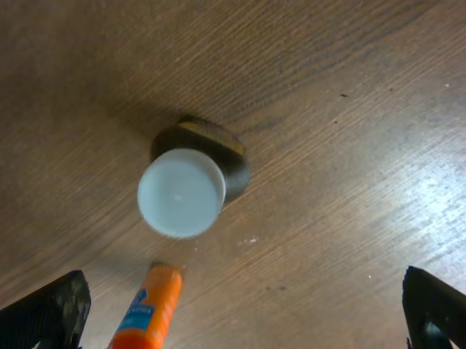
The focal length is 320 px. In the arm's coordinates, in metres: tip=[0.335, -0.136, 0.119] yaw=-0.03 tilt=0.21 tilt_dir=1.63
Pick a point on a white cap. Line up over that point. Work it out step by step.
White cap: pixel (182, 188)
Going straight down, the gripper lands at: (238, 184)
Error right in the image ≈ -0.018 m
Error up in the image ≈ 0.027 m
Image right, in the arm's axes = (cos(yaw), sin(yaw)) = (cos(-0.03), sin(-0.03)) = (1.000, -0.030)
Image up, in the arm's axes = (-sin(yaw), cos(yaw)) = (0.030, 1.000)
Move = error right × image right + error up × image up = -0.018 × (1.000, -0.030) + 0.027 × (0.030, 1.000) = (-0.017, 0.028) m
Target = tip + move = (0.335, -0.136) + (-0.017, 0.028) = (0.318, -0.108) m
Length of the move = √((-0.017)² + 0.028²) = 0.033 m
Lined up before the move (within 0.02 m)? 0.033 ≥ 0.02, so no
